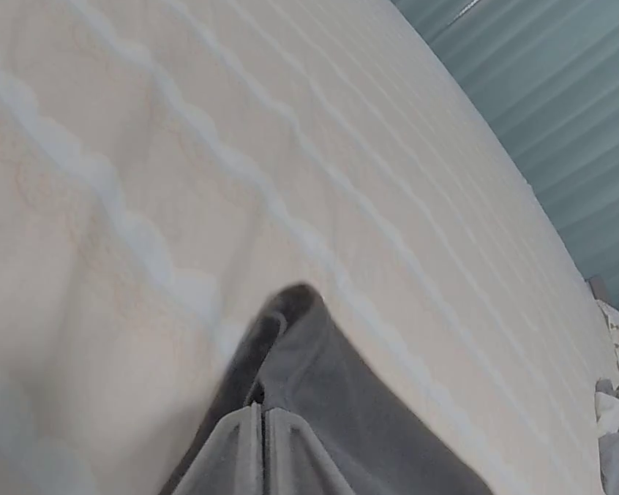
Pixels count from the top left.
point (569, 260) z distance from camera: 45 in.
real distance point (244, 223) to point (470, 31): 56 in.
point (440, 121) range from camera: 24 in.
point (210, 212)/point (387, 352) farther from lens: Point (387, 352).
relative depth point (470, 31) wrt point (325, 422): 42 in.
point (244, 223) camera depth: 7 in.
